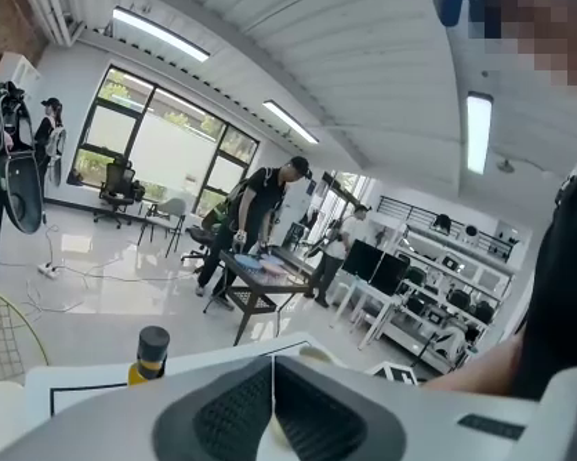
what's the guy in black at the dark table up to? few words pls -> Handling items on the table
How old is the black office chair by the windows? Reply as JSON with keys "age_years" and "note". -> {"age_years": null, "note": "can't tell the chair's age from a photo"}
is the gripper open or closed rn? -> Closed or nearly closed
For this image, determine the depth of the dark cap at pixel column 148, row 356. -> 0.17 metres.
